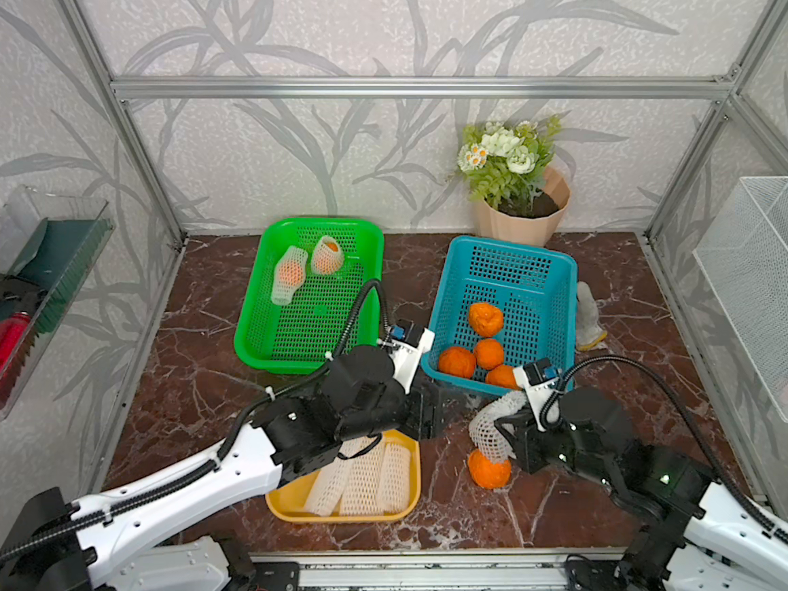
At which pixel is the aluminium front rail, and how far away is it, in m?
(329, 589), 0.761 m
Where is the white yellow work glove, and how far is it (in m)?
(592, 333), 1.040 m
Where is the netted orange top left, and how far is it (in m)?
(291, 267), 1.069 m
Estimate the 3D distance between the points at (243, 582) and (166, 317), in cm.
60.2
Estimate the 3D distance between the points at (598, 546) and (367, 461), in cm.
39.0
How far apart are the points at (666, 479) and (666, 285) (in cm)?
74.0
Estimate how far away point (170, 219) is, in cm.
119.2
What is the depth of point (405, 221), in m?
1.253
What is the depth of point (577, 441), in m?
0.594
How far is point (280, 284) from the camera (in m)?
1.059
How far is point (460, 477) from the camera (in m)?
0.860
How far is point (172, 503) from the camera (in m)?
0.452
